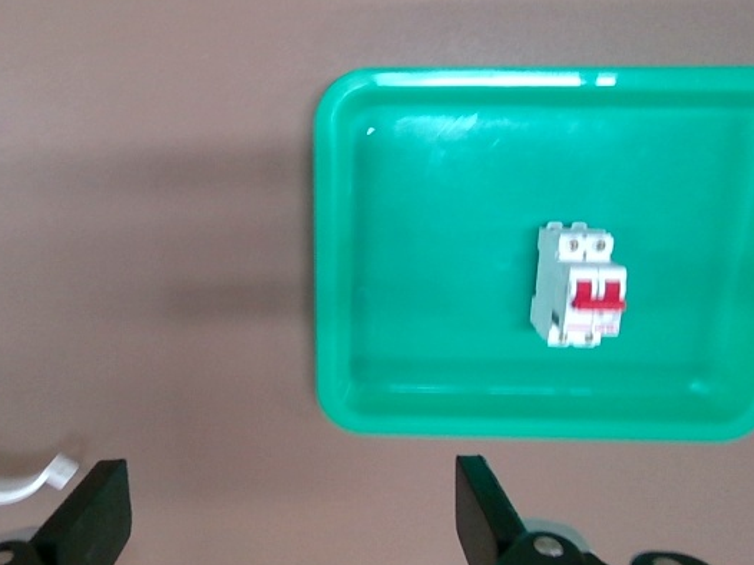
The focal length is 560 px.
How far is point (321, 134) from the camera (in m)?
0.37
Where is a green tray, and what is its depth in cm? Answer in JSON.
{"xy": [341, 277], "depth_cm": 40.1}
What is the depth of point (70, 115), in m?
0.40
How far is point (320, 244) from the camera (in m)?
0.39
